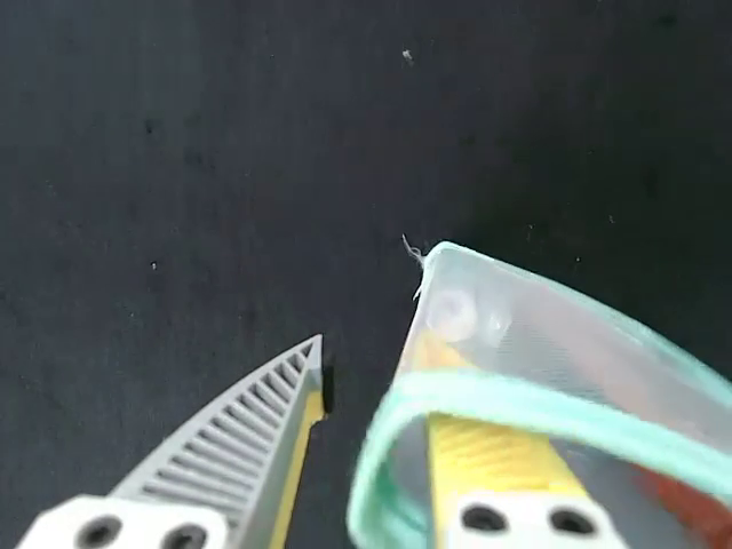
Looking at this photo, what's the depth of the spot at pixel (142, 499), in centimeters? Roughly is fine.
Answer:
It's about 8 cm away.
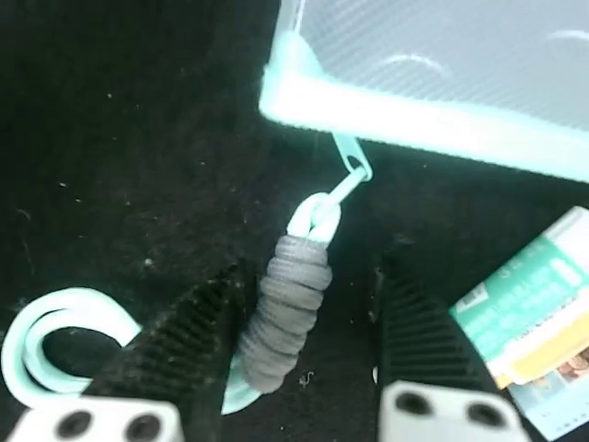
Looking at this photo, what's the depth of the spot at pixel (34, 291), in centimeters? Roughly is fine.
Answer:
It's about 14 cm away.
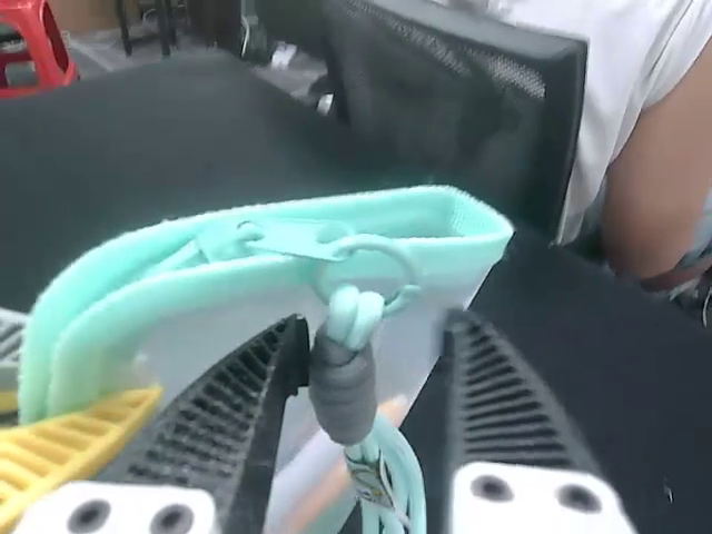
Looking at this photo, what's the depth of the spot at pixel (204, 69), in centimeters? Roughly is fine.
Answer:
It's about 61 cm away.
